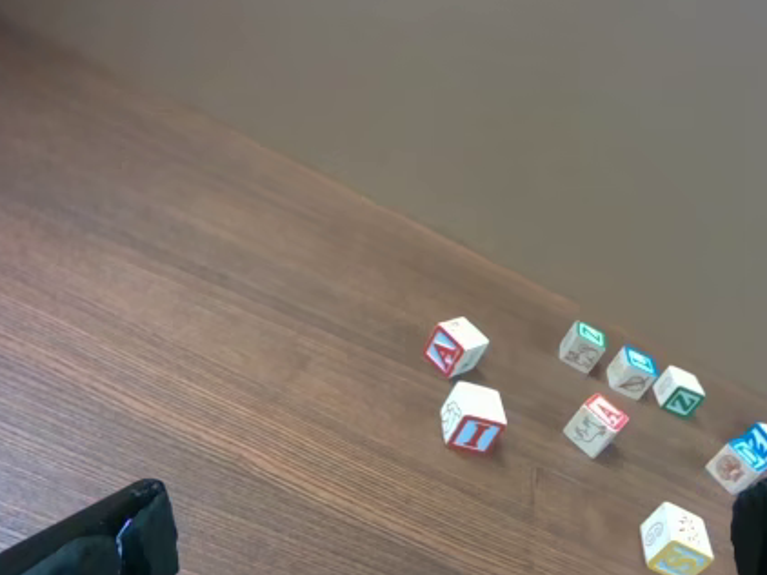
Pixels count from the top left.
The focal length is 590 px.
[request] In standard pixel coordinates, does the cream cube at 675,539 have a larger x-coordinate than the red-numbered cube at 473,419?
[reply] Yes
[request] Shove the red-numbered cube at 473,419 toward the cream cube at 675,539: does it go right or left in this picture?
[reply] Right
